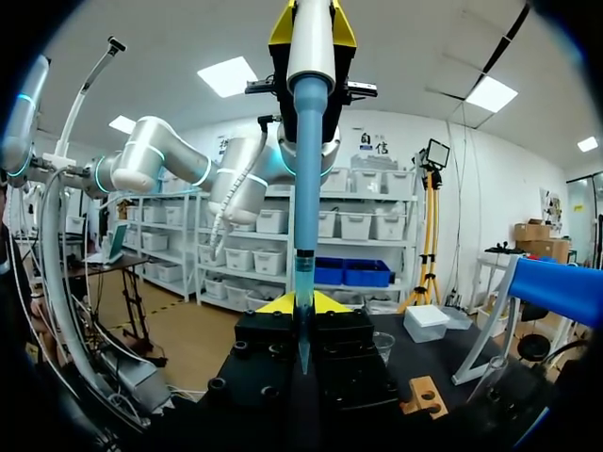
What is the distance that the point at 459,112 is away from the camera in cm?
177.7

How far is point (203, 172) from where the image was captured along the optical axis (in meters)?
0.534

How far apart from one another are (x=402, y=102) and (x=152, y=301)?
401.6cm

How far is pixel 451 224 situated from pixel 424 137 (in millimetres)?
1193

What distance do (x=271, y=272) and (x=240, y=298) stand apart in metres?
0.460

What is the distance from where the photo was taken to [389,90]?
1810 mm

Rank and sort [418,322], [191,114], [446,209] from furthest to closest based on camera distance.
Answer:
[191,114] > [446,209] > [418,322]

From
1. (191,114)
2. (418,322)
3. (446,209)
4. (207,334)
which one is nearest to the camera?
(418,322)

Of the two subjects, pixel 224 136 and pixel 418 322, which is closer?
pixel 418 322

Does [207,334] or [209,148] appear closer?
[207,334]

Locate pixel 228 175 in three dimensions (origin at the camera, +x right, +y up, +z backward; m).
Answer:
(-0.134, 0.077, -0.320)

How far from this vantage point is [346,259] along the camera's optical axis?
223.7cm

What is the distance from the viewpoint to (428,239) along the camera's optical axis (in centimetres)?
148.3

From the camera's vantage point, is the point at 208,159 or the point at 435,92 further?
the point at 435,92

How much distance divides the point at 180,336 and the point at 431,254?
2513 millimetres

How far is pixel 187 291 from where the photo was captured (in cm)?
206.2

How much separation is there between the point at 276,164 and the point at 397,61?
196.6 centimetres

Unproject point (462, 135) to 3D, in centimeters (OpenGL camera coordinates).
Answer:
(228.7, 124.5, -203.4)

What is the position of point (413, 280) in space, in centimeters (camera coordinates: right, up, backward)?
(100.5, -56.2, -160.8)

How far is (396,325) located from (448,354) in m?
0.225

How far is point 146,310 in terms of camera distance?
1530 millimetres

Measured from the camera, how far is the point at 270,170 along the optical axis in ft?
1.133

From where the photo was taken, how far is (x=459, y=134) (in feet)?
6.705
